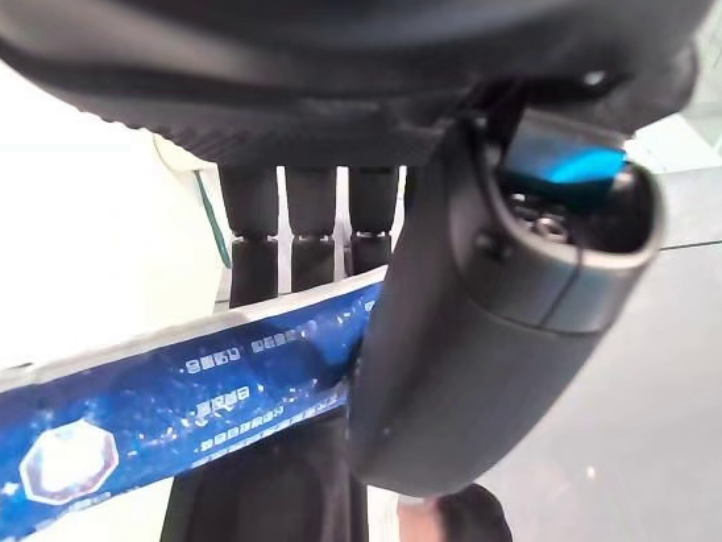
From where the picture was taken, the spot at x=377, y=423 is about 8.5 cm away.
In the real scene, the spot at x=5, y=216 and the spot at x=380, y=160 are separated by 42.5 cm, point to point.
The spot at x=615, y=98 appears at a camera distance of 5.0 cm.
